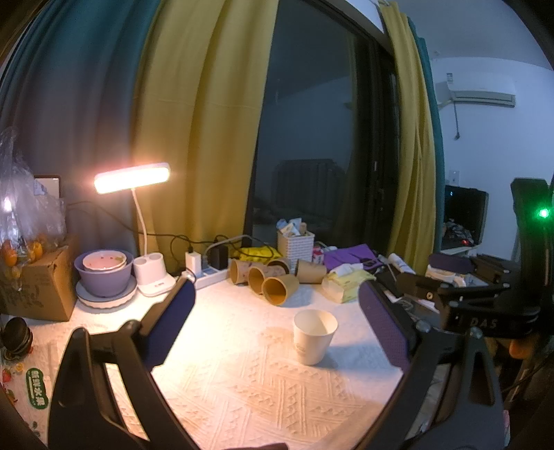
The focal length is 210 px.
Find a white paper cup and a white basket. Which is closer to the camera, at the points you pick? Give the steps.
White paper cup: pixel (316, 327), depth ≈ 33.7 cm
White basket: pixel (295, 247), depth ≈ 67.7 cm
Comparison: 33.7 < 67.7
Closer to the camera: white paper cup
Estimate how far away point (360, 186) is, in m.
1.23
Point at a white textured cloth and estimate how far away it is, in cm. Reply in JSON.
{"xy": [231, 380], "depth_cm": 25.6}
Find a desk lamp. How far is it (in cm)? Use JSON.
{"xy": [154, 280], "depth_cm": 48.8}
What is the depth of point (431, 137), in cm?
95.4
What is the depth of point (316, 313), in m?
0.34
